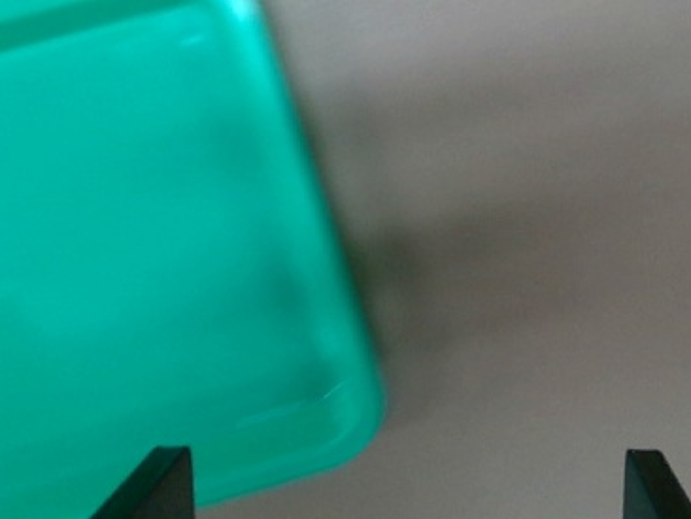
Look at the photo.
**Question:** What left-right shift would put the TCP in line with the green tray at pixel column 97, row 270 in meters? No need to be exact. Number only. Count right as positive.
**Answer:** -0.17

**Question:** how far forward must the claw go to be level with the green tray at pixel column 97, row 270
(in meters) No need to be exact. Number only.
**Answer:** 0.21

